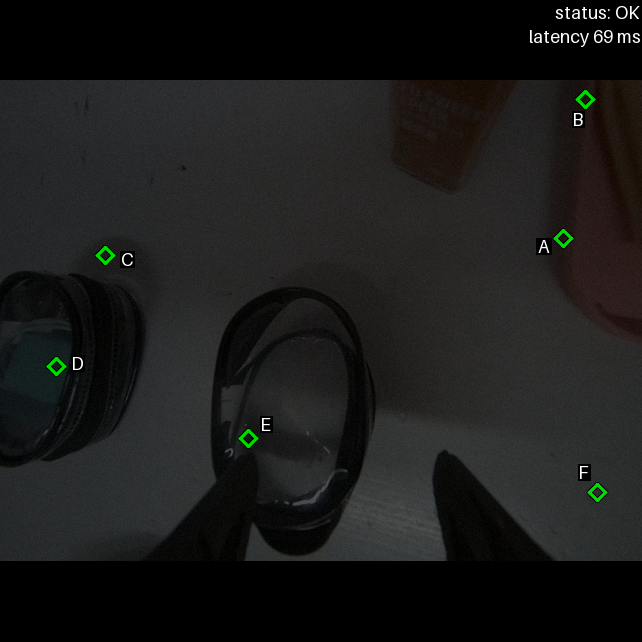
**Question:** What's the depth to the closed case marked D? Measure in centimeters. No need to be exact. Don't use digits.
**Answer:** Sixteen centimetres

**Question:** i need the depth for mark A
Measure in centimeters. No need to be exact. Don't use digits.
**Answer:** Twelve centimetres

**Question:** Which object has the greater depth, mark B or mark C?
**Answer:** Mark C

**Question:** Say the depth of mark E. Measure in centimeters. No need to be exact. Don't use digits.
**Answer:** Seventeen centimetres

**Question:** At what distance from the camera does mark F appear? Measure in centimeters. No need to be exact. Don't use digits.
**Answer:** Twelve centimetres

